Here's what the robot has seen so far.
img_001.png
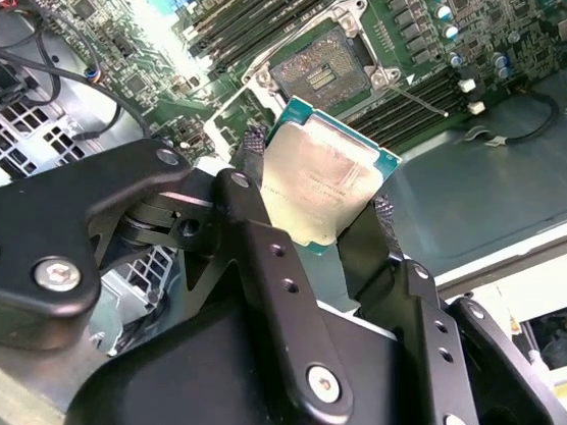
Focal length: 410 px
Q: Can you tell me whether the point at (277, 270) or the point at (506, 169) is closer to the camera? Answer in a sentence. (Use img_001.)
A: The point at (277, 270) is nearer.
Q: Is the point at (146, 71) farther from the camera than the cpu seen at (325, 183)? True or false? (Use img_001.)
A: True
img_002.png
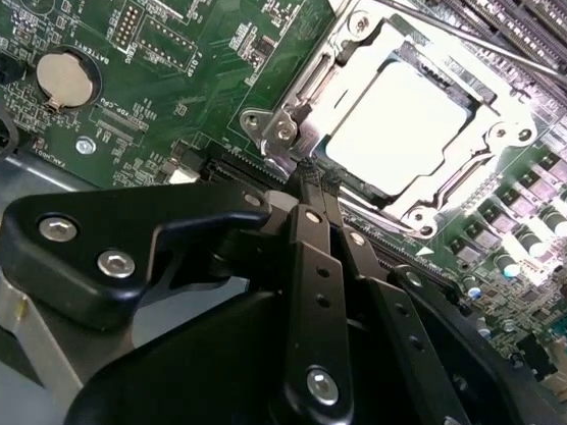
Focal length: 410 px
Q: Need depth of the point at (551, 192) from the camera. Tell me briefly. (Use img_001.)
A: Close to 22.8 cm.
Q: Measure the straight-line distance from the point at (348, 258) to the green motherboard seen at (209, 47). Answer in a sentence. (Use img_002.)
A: They're about 9.1 cm apart.
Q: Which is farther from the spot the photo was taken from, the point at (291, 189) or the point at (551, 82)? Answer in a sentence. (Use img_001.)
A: The more distant is the point at (551, 82).
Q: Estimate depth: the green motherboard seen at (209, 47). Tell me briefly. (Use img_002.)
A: 14.6 cm or so.
